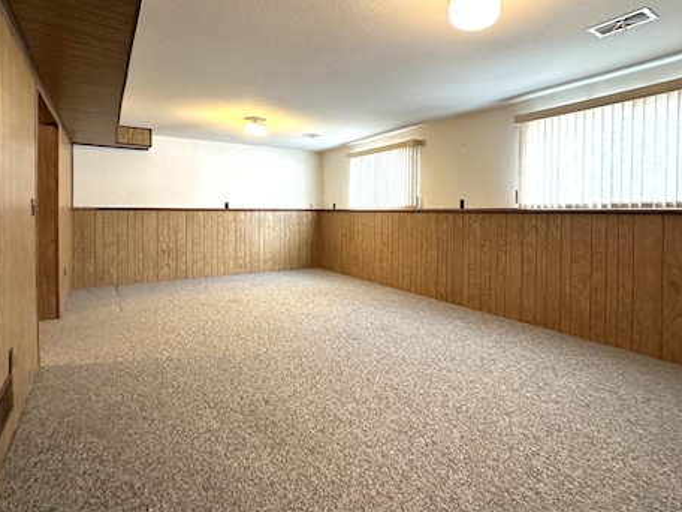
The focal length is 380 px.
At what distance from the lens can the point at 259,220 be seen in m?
6.19

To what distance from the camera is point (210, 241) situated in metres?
5.89

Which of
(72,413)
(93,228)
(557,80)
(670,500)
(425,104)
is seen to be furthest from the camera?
(93,228)

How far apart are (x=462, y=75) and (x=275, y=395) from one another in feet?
8.84

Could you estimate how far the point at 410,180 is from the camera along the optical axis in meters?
4.91

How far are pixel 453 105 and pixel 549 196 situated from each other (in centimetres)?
136

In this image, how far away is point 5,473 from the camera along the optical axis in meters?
1.58

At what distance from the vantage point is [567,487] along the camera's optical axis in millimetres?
1335

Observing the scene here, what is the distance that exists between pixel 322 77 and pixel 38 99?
6.33 feet

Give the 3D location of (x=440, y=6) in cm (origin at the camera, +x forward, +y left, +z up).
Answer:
(191, -55, 136)

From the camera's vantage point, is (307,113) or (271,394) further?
(307,113)

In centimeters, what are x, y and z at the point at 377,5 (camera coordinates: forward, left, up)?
(192, -20, 136)

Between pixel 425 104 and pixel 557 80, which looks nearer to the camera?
pixel 557 80

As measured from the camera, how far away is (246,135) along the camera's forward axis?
215 inches

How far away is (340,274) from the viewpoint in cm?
593

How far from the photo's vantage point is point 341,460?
1533 mm

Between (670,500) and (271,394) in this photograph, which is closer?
(670,500)

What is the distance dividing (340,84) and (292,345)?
7.20ft

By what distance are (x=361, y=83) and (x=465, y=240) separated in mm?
1866

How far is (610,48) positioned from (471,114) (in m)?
1.75

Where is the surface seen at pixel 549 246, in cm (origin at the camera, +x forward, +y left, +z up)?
(307, -176, 9)

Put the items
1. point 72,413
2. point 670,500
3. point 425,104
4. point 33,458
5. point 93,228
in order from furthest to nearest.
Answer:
point 93,228 → point 425,104 → point 72,413 → point 33,458 → point 670,500

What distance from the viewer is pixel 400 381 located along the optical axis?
2212mm
